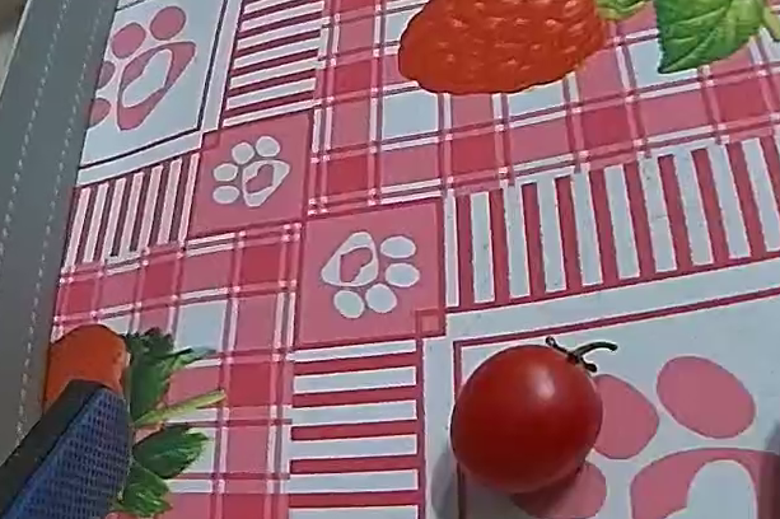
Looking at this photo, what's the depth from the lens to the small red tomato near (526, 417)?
0.107m
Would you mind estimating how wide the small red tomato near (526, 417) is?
0.022m
